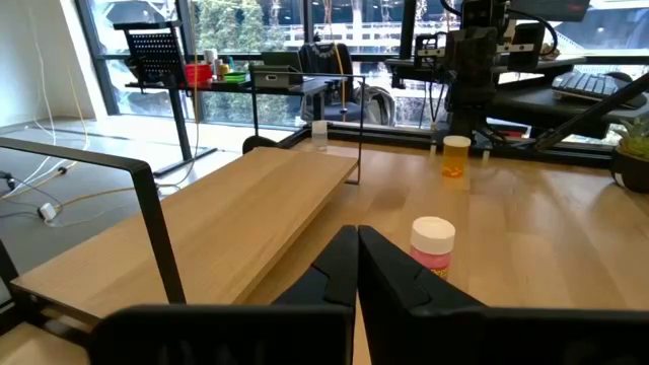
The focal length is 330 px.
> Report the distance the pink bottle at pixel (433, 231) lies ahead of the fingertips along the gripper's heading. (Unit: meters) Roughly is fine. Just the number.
0.17
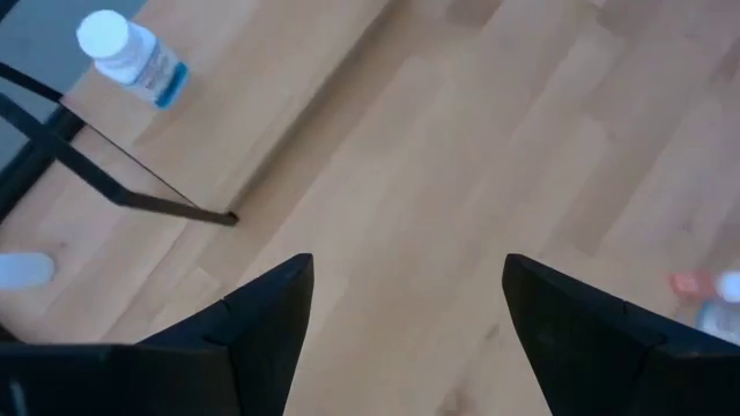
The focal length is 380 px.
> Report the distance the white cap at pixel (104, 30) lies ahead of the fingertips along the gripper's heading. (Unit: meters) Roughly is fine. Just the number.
0.22
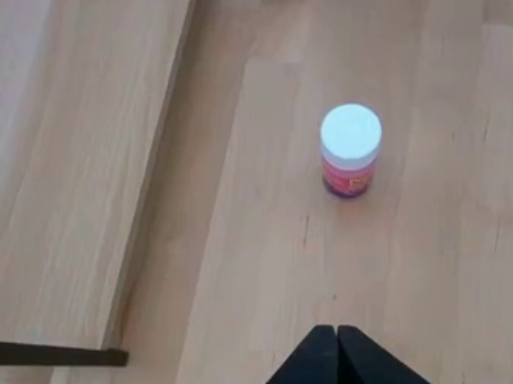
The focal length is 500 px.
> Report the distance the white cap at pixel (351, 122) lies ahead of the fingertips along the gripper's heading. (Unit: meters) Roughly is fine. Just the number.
0.23
